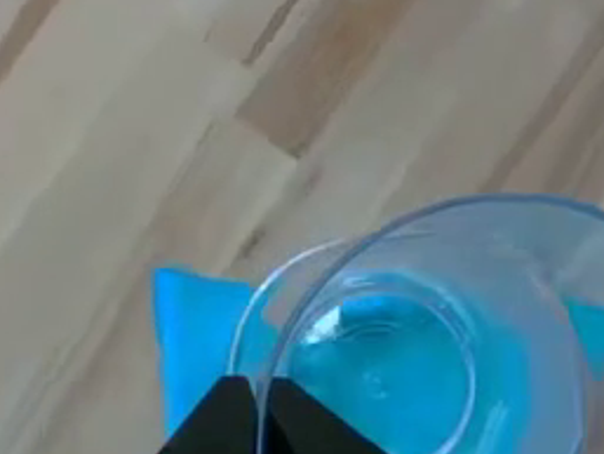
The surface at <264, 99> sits 36.1cm from the camera.
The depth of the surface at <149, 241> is 35.0cm.
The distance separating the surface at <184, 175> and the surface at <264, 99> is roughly 5.1cm.
